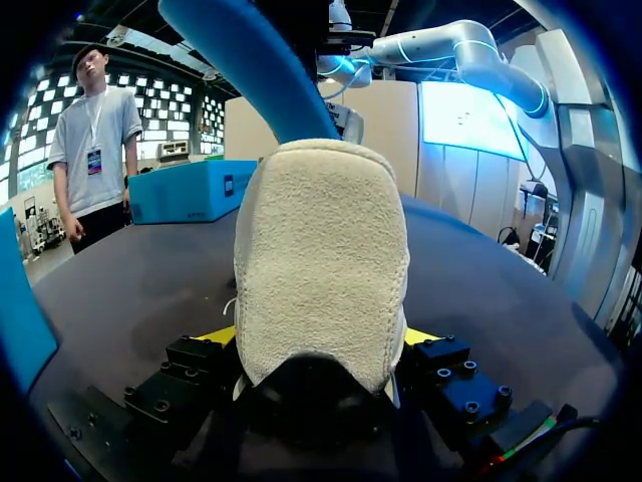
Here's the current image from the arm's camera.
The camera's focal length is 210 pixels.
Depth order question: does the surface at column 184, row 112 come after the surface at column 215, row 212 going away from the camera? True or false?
True
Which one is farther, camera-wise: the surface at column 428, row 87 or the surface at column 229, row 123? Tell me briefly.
the surface at column 229, row 123
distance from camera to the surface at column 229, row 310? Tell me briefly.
The depth is 0.17 metres.
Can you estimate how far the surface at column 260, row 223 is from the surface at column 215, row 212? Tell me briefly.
I get 0.43 metres.
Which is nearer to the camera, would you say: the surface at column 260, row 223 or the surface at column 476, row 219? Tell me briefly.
It looks like the surface at column 260, row 223 is nearer.
